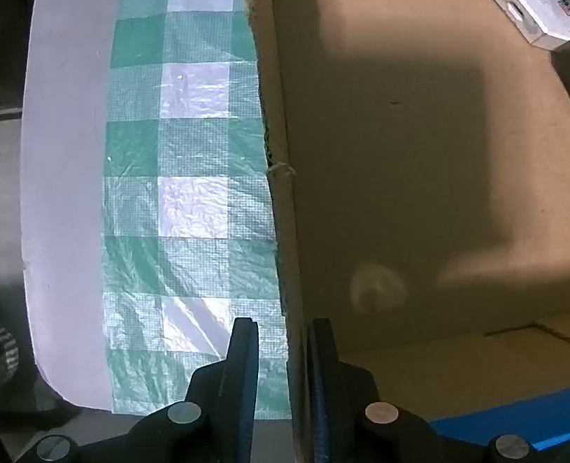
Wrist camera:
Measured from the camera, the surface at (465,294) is 0.203 meters away.
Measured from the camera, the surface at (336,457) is 0.073 meters away.
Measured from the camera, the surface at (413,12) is 0.198 meters away.
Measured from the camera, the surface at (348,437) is 0.078 meters away.
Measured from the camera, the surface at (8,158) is 0.920 meters away.
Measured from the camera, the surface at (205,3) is 0.204 meters away.
